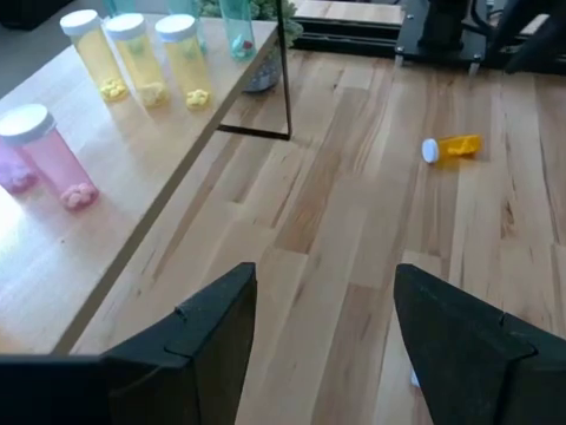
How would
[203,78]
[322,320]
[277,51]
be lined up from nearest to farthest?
1. [203,78]
2. [322,320]
3. [277,51]

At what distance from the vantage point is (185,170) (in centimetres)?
26.7

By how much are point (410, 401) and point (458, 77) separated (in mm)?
452

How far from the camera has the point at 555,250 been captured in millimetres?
348

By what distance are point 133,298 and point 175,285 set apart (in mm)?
40

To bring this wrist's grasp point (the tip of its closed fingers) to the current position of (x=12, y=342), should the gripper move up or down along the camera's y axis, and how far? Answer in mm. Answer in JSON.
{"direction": "down", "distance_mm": 43}

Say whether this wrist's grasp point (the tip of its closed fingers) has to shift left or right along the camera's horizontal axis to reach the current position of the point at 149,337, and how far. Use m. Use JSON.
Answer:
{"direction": "left", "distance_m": 0.037}

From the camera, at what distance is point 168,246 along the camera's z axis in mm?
402

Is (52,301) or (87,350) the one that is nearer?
(52,301)

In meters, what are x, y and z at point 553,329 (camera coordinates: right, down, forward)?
(0.224, 0.097, 0.303)

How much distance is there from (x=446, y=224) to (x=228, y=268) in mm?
224

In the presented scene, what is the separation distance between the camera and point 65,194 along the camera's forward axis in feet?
0.78

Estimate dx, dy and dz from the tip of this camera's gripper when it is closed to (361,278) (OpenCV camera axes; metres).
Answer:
(0.059, 0.041, 0.245)

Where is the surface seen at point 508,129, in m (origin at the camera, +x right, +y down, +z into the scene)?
(0.280, -0.103, 0.461)

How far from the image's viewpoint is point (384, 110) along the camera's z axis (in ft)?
1.66

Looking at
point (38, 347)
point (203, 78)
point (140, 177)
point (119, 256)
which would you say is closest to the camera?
point (38, 347)

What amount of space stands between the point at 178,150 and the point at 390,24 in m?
0.51

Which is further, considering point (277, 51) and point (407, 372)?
point (277, 51)

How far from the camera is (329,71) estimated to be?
58.1 cm

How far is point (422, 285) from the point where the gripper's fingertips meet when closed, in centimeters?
2.7

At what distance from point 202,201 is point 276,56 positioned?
23.5cm

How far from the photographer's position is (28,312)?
0.20m

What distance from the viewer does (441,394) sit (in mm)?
79

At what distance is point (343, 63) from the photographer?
592 millimetres

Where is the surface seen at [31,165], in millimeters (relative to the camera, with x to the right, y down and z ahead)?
(-140, -26, 216)

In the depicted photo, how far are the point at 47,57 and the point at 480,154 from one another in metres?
2.84

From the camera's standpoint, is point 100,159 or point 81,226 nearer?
point 81,226
